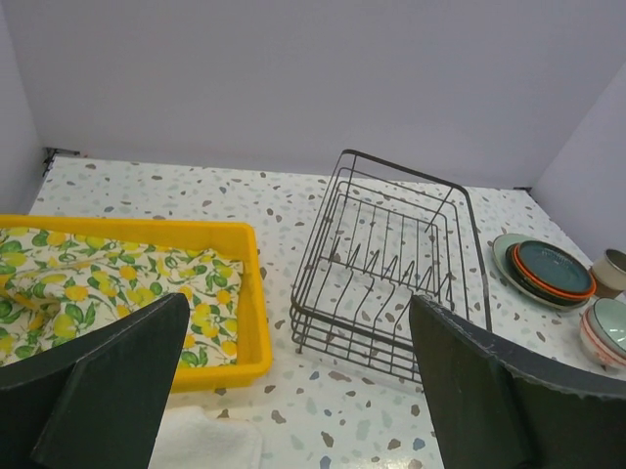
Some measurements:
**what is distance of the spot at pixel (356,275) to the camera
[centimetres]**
Its depth is about 64.8 centimetres.

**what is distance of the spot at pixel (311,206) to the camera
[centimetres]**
Its depth is about 75.7 centimetres.

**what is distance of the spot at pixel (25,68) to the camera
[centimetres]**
Its depth is about 61.2 centimetres.

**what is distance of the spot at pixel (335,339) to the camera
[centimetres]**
Its depth is about 54.4 centimetres.

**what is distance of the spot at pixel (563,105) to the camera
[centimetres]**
Its depth is about 88.8 centimetres.

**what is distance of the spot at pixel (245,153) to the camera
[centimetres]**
Its depth is about 80.3 centimetres.

